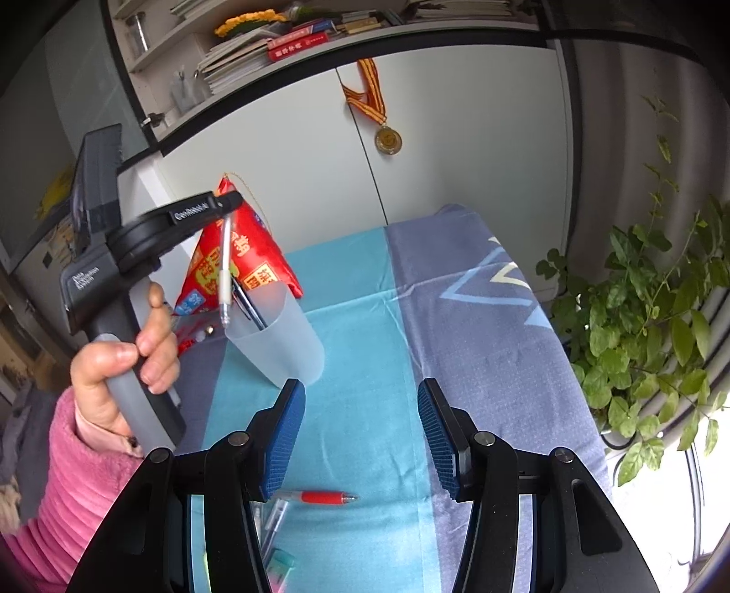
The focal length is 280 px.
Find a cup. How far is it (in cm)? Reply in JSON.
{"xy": [285, 351], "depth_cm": 25.0}
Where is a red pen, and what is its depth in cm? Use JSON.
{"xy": [315, 497], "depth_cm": 19.5}
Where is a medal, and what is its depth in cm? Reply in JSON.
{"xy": [368, 101], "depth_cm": 47.0}
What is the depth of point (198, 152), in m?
0.531
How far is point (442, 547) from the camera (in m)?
0.146
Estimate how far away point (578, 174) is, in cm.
53.3
